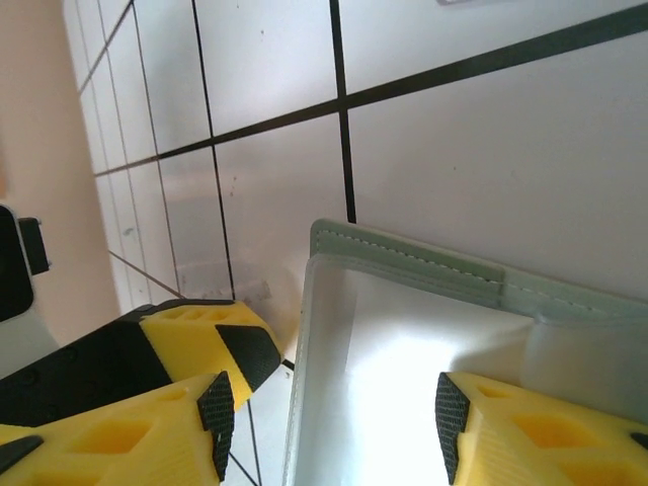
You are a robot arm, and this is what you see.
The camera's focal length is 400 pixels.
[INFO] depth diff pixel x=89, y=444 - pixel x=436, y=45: -0.022m
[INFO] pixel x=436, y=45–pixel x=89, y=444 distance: 0.103m
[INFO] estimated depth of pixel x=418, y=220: 0.102m
